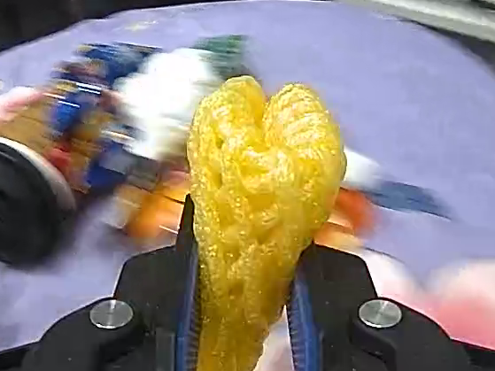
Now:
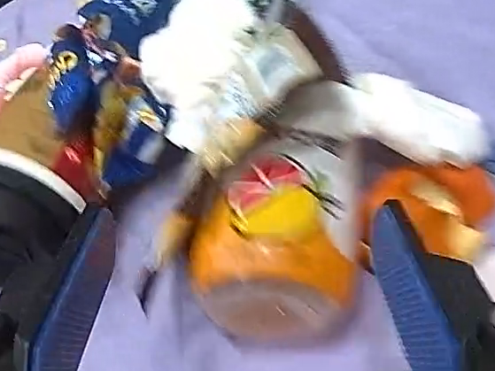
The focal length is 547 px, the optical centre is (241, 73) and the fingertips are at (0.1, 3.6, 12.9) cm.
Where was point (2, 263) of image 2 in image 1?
out of view
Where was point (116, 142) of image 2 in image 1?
[94, 152]
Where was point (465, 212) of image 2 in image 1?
[346, 223]
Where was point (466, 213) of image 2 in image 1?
[349, 224]
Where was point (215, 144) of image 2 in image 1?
[169, 155]
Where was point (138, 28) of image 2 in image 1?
[120, 73]
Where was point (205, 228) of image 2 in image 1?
[148, 210]
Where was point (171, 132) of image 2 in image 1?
[135, 146]
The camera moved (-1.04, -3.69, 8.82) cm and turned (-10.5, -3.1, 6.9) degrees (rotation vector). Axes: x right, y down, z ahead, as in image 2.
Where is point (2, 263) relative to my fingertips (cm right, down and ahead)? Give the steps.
In image 1: out of view, so can't triangulate
Depth ≈ 23.1 cm
Right of the camera ≈ -11.4 cm
Down from the camera ≈ 9.0 cm
From the fingertips = (right, down, depth) - fingertips = (-11.4, 9.0, 23.1) - (0.1, 3.6, 12.9) = (-11.5, 5.4, 10.2) cm
Would the fingertips close on that exact spot? no
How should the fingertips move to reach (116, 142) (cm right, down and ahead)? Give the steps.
In image 1: (94, 152)
Lens distortion: small
Without the rotation = (94, 152) rotated by (10.5, 3.1, -6.9) degrees = (131, 66)
Parallax in y = 66 - 142 = -76 px
Pixels from centre = 66 - 73 = -7 px
Depth = (focal length · move down - pixels from centre · move ahead) / parallax = (547 · (-3.69) - (-7) · 8.82) / (-76) = (-2018.43 - (-61.74)) / (-76) = -1956.69 / (-76) = 25.7 cm
Right of the camera = (x - centre x) · depth / focal length = (116 - 241) · 25.7 / 547 = -5.9 cm
Down from the camera = (y - centre y) · depth / focal length = (142 - 73) · 25.7 / 547 = 3.2 cm
From the fingertips = (right, down, depth) - fingertips = (-5.9, 3.2, 25.7) - (0.1, 3.6, 12.9) = (-6.0, -0.4, 12.8) cm
Would the fingertips close on that exact spot? no
